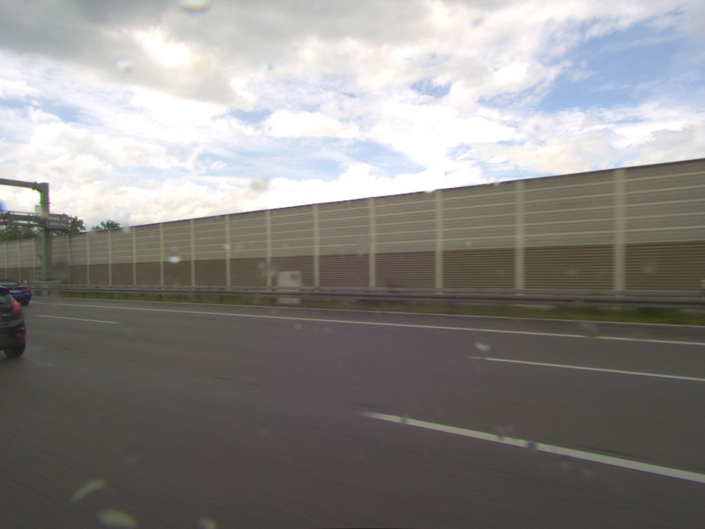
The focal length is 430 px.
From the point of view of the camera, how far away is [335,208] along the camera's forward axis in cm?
2593

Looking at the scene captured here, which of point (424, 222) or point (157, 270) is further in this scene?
point (157, 270)

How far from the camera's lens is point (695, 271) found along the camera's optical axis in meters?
16.2

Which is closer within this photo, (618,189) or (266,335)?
(266,335)

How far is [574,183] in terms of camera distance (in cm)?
1873

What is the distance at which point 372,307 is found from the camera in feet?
71.6

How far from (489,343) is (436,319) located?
5.20m

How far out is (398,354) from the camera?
8327 millimetres

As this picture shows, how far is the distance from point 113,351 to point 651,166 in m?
19.6

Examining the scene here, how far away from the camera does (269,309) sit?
65.0 ft

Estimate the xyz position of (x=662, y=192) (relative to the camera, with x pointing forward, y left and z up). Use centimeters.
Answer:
(1695, -1237, 275)

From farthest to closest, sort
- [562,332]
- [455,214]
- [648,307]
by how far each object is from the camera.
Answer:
[455,214] → [648,307] → [562,332]

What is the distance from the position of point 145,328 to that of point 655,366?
12619 millimetres

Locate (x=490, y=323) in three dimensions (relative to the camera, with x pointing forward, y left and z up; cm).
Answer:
(1351, -436, -180)

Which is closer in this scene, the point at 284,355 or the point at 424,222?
the point at 284,355

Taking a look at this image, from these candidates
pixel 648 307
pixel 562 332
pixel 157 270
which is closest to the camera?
pixel 562 332

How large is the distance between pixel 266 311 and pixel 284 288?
328 cm

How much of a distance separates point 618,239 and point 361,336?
13.1 m

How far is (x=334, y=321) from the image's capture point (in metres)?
14.5

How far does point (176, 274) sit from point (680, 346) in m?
32.9

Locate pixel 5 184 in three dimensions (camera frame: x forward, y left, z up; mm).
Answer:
(38489, 30032, 6659)

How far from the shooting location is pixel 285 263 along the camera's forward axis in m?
28.0

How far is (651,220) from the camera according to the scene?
17.1 m
